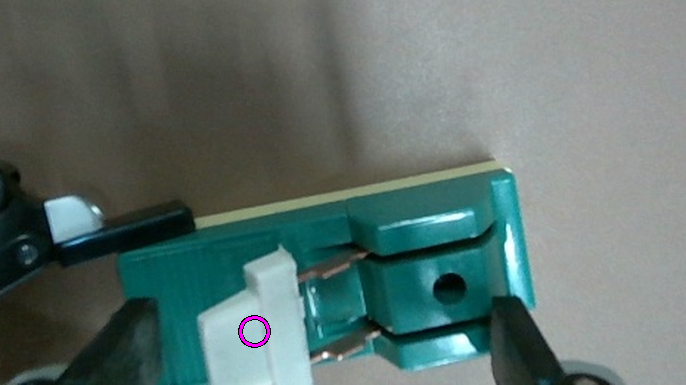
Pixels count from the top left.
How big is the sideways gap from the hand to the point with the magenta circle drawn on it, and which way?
Left by 1.5 centimetres.
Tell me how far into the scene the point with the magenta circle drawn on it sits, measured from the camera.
Roughly 13.9 centimetres.
